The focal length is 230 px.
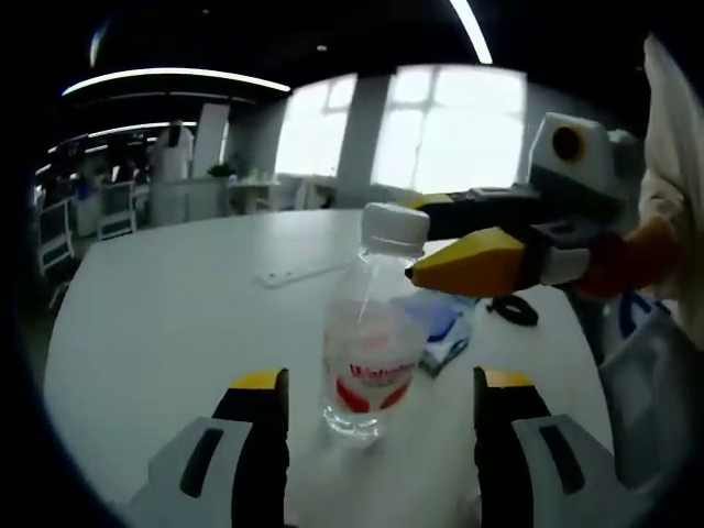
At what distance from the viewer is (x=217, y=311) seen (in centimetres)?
26.8

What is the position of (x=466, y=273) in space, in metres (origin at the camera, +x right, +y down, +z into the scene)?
(0.038, 0.000, 0.091)

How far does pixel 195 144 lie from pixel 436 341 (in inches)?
224.22

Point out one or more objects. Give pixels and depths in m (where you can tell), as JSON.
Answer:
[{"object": "white cap", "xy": [394, 228], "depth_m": 0.094}, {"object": "white table", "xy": [165, 330]}, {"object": "clear plastic bottle", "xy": [372, 330]}, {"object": "black cable", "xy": [513, 310]}]

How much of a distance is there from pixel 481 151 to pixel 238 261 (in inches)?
99.22

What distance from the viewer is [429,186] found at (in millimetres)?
2511

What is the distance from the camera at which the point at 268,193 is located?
2.843 metres

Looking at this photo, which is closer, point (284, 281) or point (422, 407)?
point (422, 407)

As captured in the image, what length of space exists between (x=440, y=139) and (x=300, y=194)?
6.153ft

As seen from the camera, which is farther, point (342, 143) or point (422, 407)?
point (342, 143)

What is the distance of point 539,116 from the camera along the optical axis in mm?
1569

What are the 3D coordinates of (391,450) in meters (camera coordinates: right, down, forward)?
(0.013, 0.147, 0.152)

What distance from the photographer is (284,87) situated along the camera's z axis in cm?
297.7

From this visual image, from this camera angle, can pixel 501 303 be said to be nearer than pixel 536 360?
No

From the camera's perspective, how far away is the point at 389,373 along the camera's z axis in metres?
0.108

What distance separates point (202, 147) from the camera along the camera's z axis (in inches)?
138.09

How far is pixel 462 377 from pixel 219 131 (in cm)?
592.4

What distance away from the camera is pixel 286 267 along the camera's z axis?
17.51 inches
